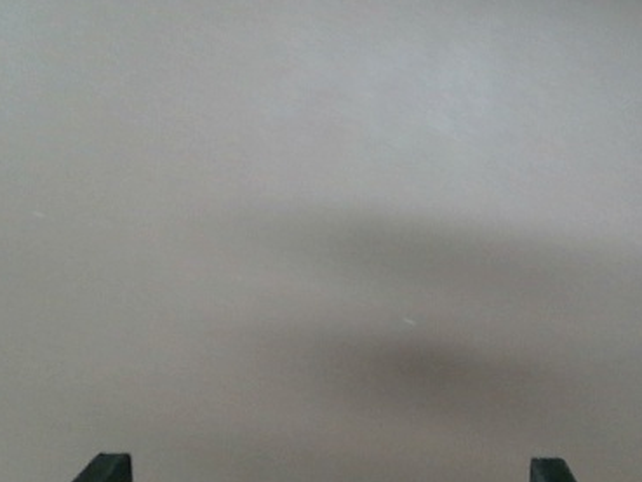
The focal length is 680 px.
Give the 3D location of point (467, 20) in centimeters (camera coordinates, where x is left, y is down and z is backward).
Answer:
(-9.5, -14.4, -42.7)

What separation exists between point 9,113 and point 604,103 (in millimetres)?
411

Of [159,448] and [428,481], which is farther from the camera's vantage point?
[159,448]

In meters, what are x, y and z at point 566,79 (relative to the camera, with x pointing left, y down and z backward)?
(-0.158, -0.104, -0.419)

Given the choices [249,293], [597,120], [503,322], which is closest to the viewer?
[597,120]

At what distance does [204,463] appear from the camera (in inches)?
19.73

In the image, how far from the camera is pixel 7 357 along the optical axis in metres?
0.521

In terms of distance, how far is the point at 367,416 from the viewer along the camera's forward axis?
18.64 inches

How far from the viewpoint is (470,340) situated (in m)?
0.453

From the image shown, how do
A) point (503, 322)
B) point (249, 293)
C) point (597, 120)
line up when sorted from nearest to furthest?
point (597, 120) → point (503, 322) → point (249, 293)

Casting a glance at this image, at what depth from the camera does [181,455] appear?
504 millimetres

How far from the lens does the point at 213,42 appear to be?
1.510ft

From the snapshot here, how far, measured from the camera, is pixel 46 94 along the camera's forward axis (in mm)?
488

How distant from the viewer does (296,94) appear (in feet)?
1.490

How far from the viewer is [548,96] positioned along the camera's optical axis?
42.3 centimetres

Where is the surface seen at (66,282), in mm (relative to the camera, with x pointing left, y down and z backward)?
(182, 30, -504)

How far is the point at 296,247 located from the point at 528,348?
6.73 inches

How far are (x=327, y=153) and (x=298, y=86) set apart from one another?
0.163 feet

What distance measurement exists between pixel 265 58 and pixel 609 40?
0.225 m

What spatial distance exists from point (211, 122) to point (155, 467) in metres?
0.254

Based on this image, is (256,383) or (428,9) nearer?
(428,9)

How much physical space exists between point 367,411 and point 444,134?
0.198m

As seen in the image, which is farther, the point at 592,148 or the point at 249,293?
the point at 249,293
